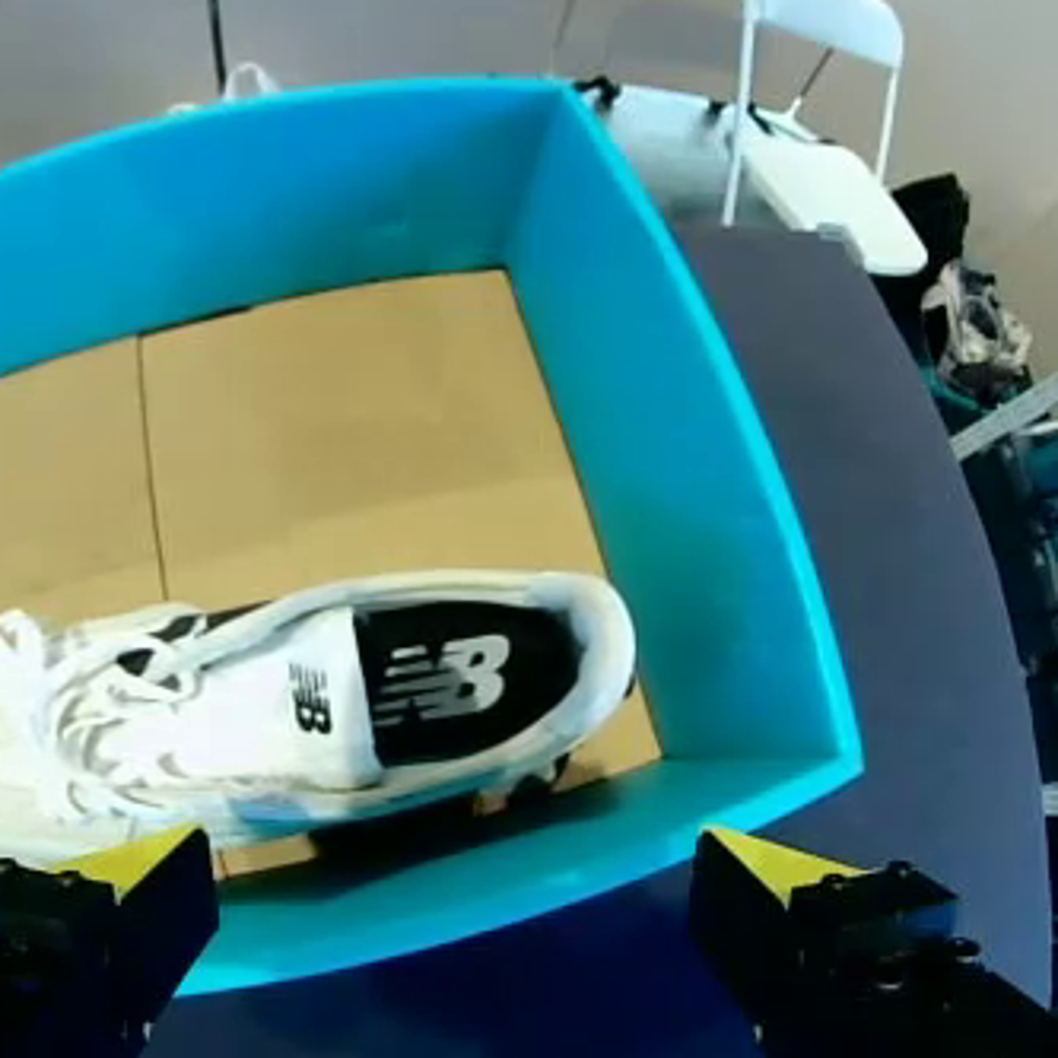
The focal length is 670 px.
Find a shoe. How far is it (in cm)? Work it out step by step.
Pixel: (357, 700)
Endpoints: (266, 604), (289, 832)
Size in pixels = √((289 − 266)² + (832 − 604)²) = 229 px
Actual size ≈ 6.8 cm
Distance from the camera = focal length × actual size / size in pixels = 670 × 6.8 / 229 = 19.9 cm
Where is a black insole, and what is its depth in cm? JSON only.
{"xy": [462, 671], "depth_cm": 25.9}
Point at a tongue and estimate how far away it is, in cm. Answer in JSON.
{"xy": [278, 710], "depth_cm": 19.1}
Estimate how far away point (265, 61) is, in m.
1.062
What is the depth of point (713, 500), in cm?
22.4
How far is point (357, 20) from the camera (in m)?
1.034
